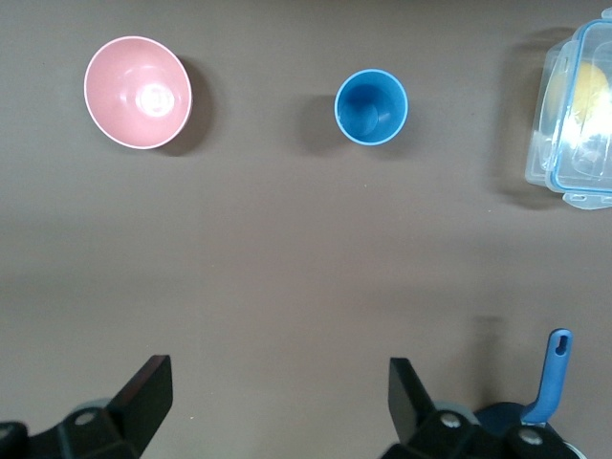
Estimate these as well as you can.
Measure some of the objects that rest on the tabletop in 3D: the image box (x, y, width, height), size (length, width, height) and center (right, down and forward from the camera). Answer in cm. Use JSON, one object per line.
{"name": "pink bowl", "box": [84, 36, 108, 113], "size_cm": [13.3, 12.6, 4.9], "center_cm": [-21.6, -17.8, 49.2]}
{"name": "blue cup", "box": [335, 69, 74, 76], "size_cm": [8.5, 7.3, 9.3], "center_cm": [7.9, -15.3, 47.1]}

